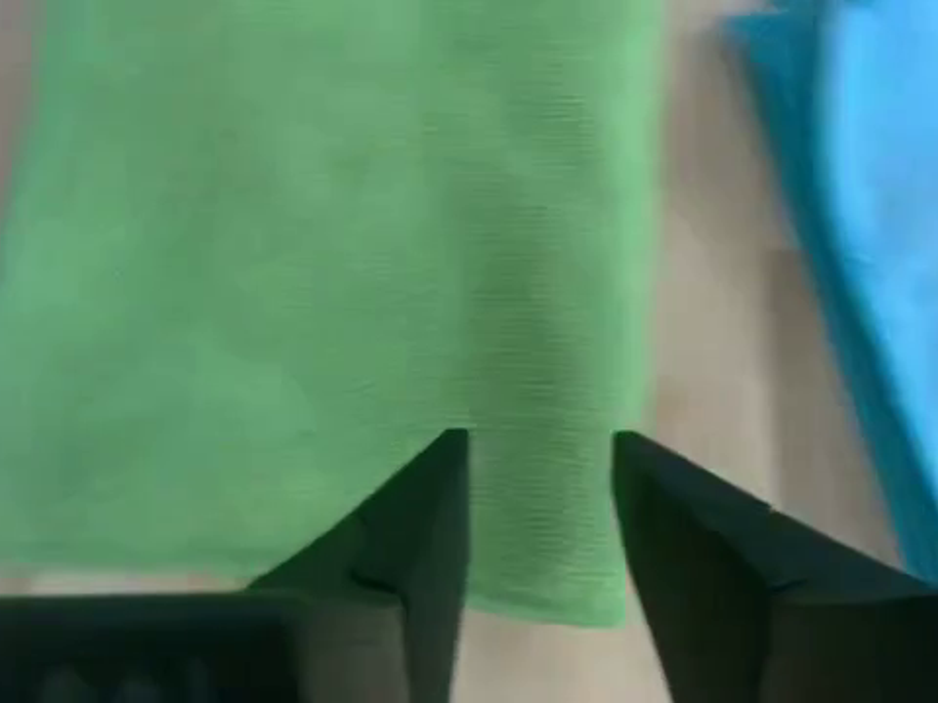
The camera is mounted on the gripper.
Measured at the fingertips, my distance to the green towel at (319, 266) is 0.082 meters.
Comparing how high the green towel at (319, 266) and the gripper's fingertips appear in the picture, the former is higher.
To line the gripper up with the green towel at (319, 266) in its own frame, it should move 0.054 meters left and 0.020 meters up.
